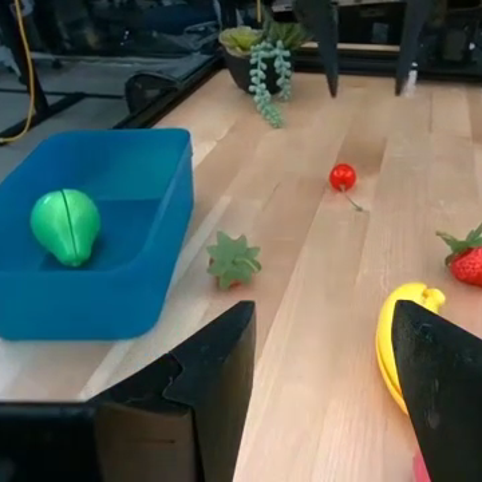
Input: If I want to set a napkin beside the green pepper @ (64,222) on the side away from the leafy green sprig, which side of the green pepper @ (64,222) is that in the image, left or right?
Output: Left
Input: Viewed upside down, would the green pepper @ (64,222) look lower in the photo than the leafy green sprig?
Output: No
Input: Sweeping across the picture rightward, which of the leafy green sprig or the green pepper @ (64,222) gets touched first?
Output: The green pepper
